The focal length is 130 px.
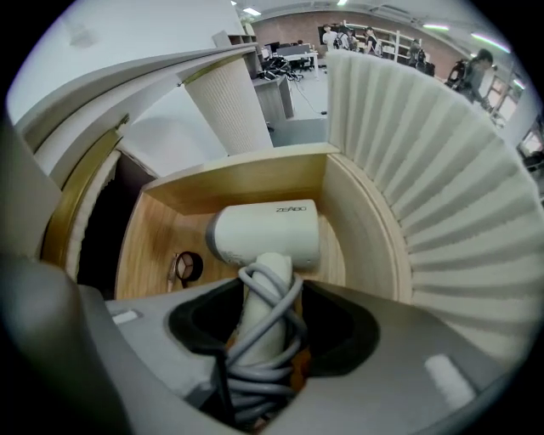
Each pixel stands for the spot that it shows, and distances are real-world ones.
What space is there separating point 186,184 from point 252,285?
0.148 meters

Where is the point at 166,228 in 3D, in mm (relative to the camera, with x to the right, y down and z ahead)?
(-192, 21, 192)

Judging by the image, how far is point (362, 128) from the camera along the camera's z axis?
0.216 ft

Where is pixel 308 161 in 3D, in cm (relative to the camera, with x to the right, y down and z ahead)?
(3.3, -5.1, 11.3)

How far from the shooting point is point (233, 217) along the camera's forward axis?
0.353 feet

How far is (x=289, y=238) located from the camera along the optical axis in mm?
96

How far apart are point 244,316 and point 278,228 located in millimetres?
70

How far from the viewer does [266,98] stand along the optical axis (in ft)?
3.546

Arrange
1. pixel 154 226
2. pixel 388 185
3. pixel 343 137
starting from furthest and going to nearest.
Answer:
1. pixel 154 226
2. pixel 343 137
3. pixel 388 185

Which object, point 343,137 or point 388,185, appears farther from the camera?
point 343,137

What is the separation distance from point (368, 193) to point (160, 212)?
0.286 m

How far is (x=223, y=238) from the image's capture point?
0.108 metres

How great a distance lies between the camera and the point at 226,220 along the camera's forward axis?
0.108 meters

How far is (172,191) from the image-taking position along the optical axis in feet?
0.527

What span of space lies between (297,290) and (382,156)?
105 millimetres

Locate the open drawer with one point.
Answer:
[241,180]

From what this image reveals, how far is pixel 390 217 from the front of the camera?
0.067m

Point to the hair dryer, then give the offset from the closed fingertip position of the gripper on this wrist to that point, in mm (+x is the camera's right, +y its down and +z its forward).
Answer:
[265,231], offset (1, -41, -7)

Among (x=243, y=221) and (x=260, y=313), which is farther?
(x=243, y=221)
